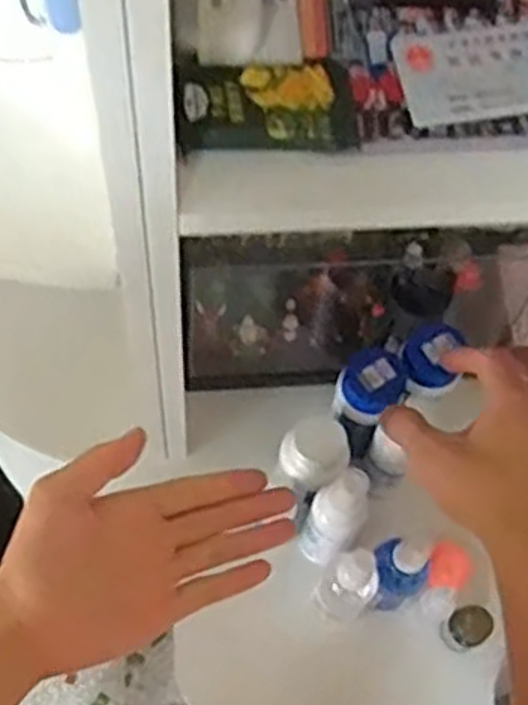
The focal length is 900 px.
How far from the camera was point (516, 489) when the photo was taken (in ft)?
1.505

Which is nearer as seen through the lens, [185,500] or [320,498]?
[185,500]

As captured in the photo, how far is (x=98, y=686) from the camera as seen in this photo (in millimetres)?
1355

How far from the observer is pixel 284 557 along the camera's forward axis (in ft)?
2.276

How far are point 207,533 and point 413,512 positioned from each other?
238 millimetres

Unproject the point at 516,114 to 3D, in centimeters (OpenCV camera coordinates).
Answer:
(12.6, -11.5, 48.9)

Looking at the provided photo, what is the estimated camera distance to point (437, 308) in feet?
2.372

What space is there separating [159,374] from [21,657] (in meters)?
0.218

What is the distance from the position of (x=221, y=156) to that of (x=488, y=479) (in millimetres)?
209

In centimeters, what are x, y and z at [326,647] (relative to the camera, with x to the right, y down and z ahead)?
(5.0, 23.2, 68.3)

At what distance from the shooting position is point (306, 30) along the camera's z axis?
50.5 cm

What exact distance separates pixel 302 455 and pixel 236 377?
124 mm

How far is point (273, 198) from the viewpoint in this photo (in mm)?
466

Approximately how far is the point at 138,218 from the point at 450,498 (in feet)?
0.699

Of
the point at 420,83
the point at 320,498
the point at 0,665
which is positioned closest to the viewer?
the point at 0,665

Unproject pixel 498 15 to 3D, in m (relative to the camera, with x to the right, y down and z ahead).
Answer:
(0.122, -0.171, 0.519)

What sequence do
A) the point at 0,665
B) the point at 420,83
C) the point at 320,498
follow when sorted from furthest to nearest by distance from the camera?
1. the point at 320,498
2. the point at 420,83
3. the point at 0,665

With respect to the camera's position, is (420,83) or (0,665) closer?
(0,665)

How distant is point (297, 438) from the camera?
0.665 metres

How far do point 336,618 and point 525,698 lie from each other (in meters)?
0.293

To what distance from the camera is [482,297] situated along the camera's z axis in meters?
0.760

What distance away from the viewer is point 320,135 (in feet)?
1.532
